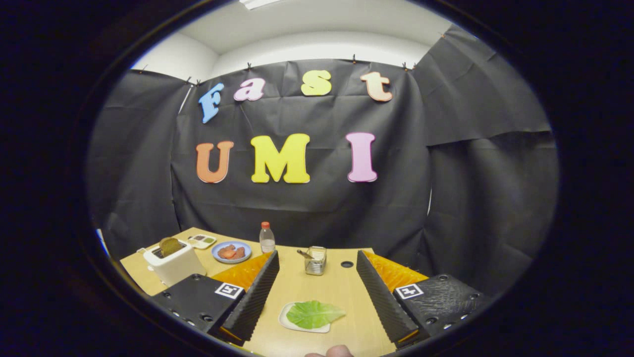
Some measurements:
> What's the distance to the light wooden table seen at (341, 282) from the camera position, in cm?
46.1
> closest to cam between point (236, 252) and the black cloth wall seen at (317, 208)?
point (236, 252)
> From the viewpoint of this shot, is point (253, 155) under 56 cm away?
nope
